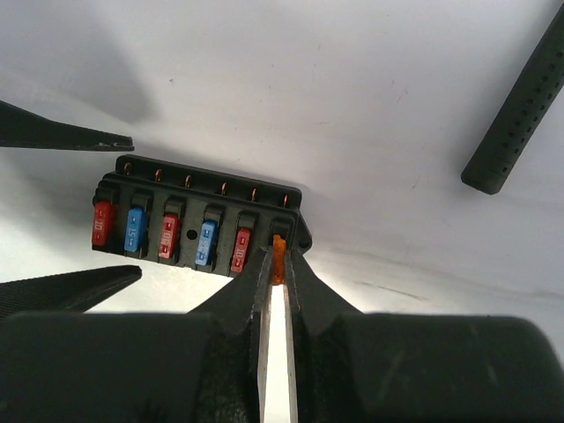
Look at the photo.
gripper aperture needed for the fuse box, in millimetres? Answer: 46 millimetres
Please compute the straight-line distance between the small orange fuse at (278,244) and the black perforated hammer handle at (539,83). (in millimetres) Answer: 128 millimetres
